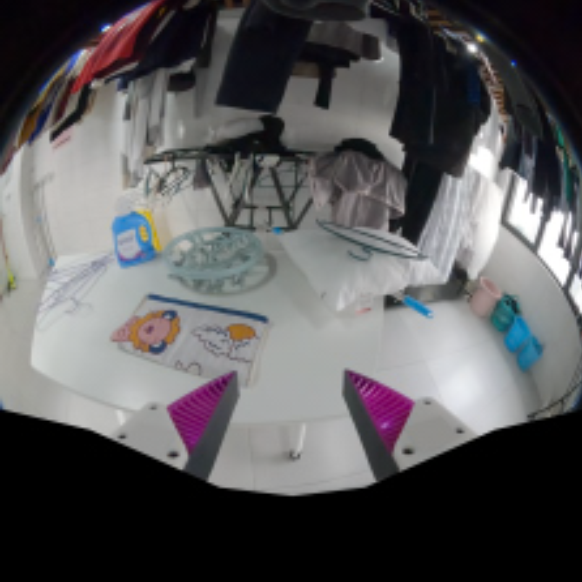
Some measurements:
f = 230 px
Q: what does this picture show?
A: a gripper with two pink-ridged fingers faces a white table in a laundry area with lots of clothes hanging around it.
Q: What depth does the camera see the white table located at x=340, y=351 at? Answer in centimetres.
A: Estimated at 49.9 cm.
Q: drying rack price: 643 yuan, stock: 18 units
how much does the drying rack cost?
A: the drying rack costs 643 yuan.
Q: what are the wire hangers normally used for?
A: hanging up clothes
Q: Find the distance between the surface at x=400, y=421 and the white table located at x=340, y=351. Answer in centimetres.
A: The distance is about 42.4 cm.
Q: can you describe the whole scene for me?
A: it's a wide fisheye view of a bright room with clothes hanging overhead and along the sides. a white table in the middle holds a blue and yellow bottle, a round pale rack-like item, some hangers and a flat piece with cartoon pictures on it. a few colorful buckets or pots sit by the wall on the right, and two gripper fingers show at the bottom.
